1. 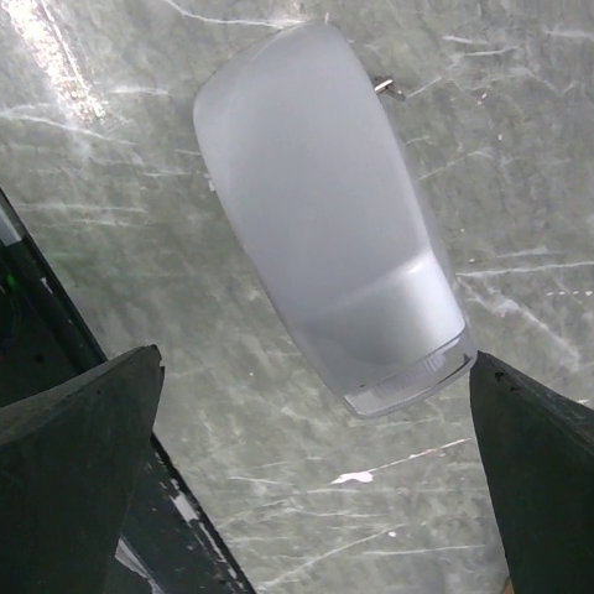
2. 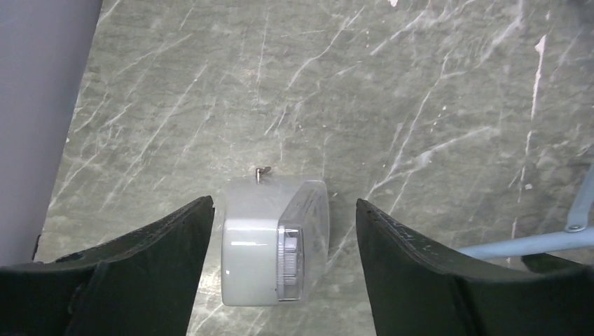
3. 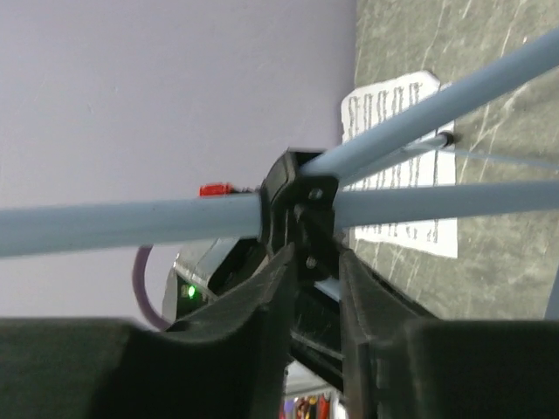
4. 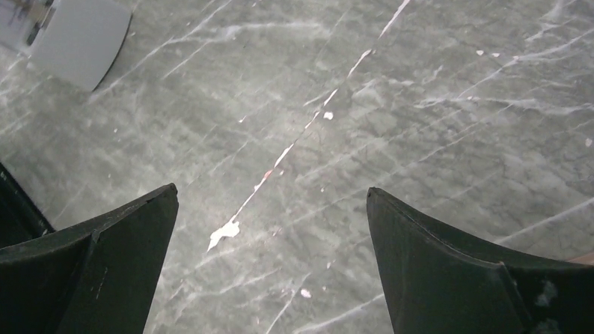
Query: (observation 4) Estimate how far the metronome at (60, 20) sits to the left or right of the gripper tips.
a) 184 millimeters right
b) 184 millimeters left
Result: b
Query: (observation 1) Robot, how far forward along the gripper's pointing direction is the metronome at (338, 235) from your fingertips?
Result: 10 millimeters
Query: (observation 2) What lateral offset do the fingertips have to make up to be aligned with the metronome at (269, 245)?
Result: 5 millimeters left
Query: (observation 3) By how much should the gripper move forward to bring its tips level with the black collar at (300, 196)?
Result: 13 millimeters
